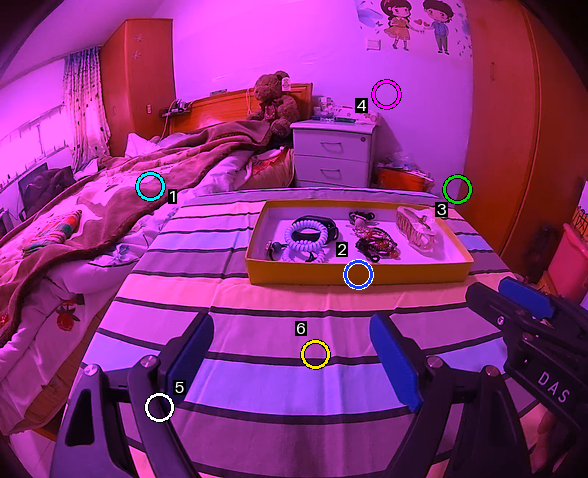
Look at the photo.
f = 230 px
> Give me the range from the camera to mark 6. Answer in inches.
Approximately 7.0 inches.
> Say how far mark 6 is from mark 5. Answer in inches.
5.9 inches
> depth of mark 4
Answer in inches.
Mark 4 sits about 41.4 inches away.
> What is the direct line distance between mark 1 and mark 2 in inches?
32.5 inches
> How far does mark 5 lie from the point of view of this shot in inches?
Its depth is about 1.8 inches.
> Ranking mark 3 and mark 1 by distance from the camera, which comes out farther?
That would be mark 3.
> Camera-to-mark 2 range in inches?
Estimated at 9.0 inches.
